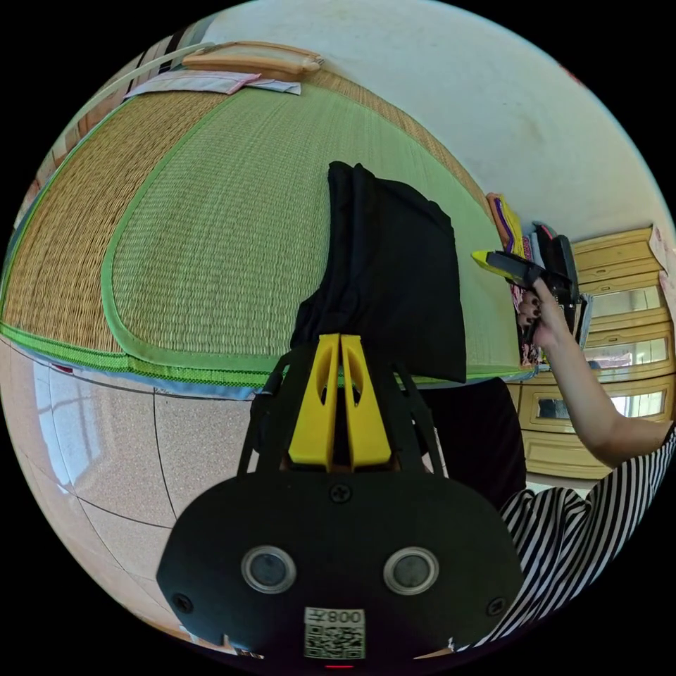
Query: Please tell me the depth of pixel (265,170) as seen from the camera. Answer in m. Digits only.
Result: 0.272
Query: Estimate, in the real 3D scene, the distance from pixel (287,208) to pixel (461,223). Answer in m. Digits only.
Result: 0.763
Query: what is distance between pixel (496,318) and pixel (200,421)
Answer in m. Digits only.
Result: 1.522
Query: What's the depth to pixel (200,421)? Answer in m. Digits only.
Result: 0.819
